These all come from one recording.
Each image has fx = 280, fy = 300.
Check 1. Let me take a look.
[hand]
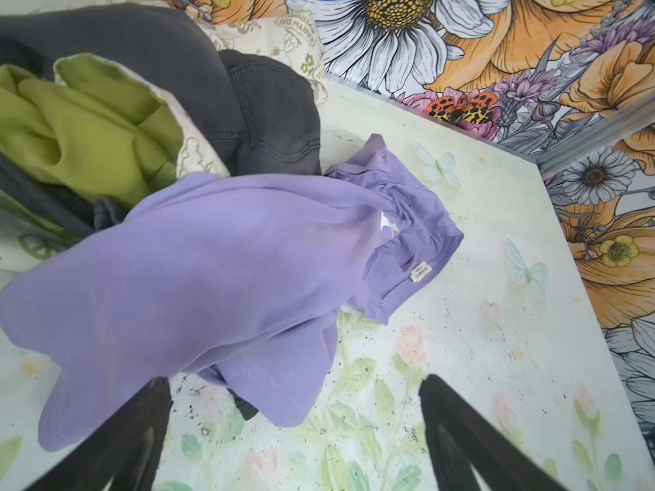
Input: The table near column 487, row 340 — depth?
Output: 44.0 cm or so.
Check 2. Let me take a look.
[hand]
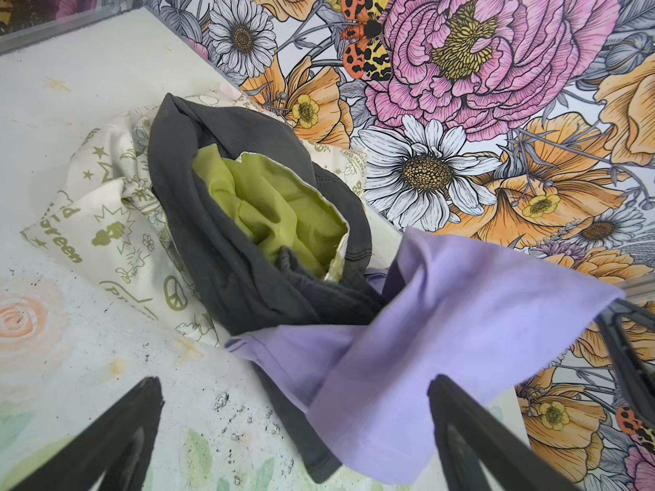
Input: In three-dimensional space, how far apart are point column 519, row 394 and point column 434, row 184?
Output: It's about 61.0 cm.
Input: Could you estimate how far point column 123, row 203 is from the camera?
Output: Looks like 19.6 cm.
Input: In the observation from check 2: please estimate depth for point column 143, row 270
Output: 20.7 cm.
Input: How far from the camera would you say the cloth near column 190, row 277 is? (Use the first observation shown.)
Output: Approximately 15.1 cm.
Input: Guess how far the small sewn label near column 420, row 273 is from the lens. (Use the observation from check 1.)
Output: The camera is 42.1 cm from the small sewn label near column 420, row 273.
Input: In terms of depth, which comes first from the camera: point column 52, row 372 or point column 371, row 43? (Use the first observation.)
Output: Point column 52, row 372, by the look of it.
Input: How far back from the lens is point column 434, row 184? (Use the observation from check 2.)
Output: The camera is 64.7 cm from point column 434, row 184.
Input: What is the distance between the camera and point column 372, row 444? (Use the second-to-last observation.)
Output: Roughly 30.7 cm.
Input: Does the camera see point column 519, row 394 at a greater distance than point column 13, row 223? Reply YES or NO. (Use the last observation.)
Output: YES.
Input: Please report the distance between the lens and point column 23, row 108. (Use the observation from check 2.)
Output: Looks like 24.7 cm.
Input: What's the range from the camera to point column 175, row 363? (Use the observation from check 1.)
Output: I'd estimate 15.1 cm.
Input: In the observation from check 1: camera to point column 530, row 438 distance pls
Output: Maybe 41.0 cm.
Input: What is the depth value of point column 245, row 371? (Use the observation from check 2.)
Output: It's 30.2 cm away.
